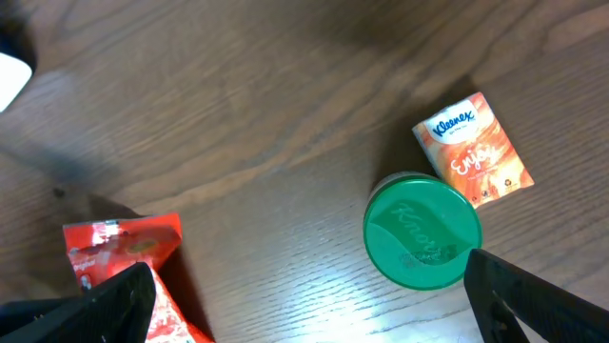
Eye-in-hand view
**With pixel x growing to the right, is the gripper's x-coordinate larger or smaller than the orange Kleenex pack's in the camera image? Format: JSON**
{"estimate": "smaller"}

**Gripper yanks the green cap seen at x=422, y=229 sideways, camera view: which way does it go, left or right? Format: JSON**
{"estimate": "left"}

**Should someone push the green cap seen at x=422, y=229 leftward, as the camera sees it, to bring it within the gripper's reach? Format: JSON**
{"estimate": "yes"}

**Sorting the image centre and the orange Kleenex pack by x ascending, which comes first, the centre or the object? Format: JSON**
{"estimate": "the centre"}

